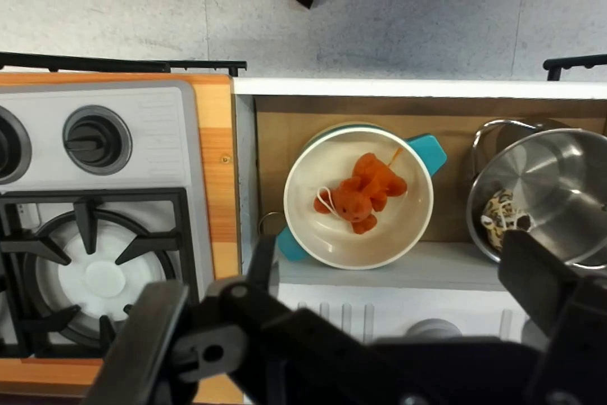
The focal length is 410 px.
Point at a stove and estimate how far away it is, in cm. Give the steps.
Pixel: (99, 281)
Endpoints: (81, 84), (89, 356)
Size in pixels = √((89 - 81)² + (356 - 84)²) = 272 px
True size ≈ 21.6 cm
Depth = focal length × true size / size in pixels = 410 × 21.6 / 272 = 32.6 cm
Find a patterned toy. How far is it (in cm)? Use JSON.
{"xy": [500, 216], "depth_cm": 35.8}
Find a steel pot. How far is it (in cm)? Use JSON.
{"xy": [576, 169], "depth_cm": 35.0}
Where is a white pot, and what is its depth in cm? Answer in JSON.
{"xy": [402, 233], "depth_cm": 35.6}
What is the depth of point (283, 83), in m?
0.313
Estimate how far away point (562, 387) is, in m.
0.070
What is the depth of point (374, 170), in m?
0.358
